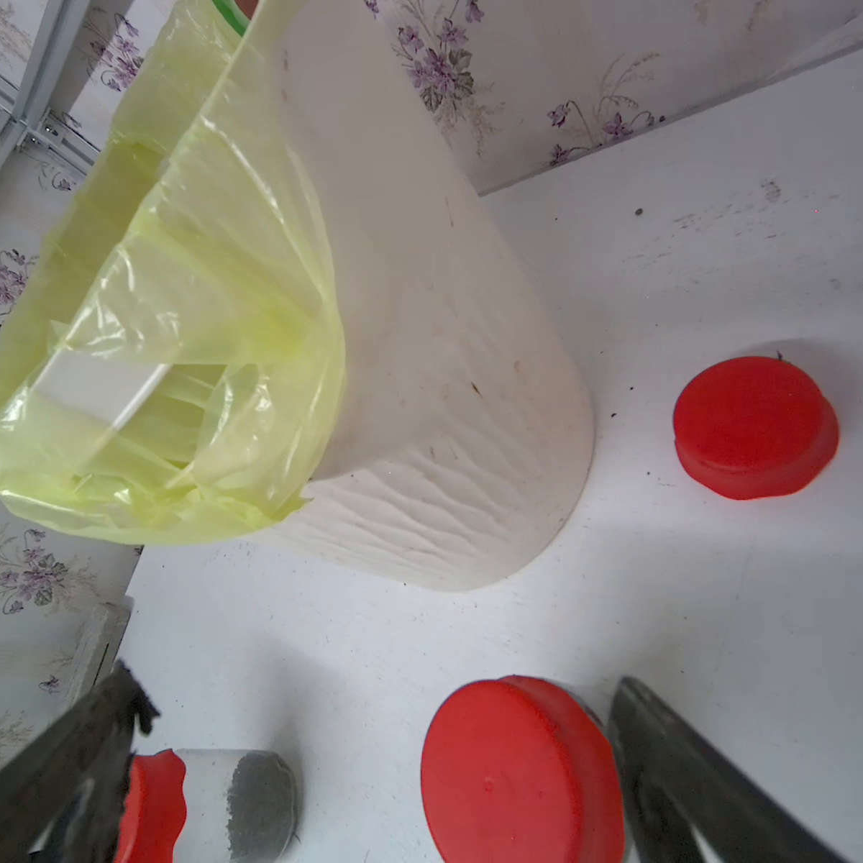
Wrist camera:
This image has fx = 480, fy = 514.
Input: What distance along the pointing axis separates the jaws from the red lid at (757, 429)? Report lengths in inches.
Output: The red lid at (757, 429): 6.4 inches.
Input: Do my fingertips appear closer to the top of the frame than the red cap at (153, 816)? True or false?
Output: True.
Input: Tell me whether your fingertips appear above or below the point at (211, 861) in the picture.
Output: In the picture, the fingertips are above the point at (211, 861).
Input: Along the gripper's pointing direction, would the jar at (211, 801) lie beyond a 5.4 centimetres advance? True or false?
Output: true
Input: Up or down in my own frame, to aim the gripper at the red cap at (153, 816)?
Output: For pointing at the red cap at (153, 816), the required vertical shift in the gripper's own frame is down.
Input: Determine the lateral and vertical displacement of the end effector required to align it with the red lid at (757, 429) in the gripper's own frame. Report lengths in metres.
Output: The gripper should go 0.200 metres right and 0.024 metres down.
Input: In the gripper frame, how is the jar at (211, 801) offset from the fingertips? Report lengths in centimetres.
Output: Measured from the fingertips in the gripper frame, the jar at (211, 801) lies 10.9 centimetres left, 27.3 centimetres down and 12.7 centimetres forward.
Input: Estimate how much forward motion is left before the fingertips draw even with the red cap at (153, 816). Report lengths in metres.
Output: Around 0.107 metres forward.
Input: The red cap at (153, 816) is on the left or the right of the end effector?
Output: The answer is left.
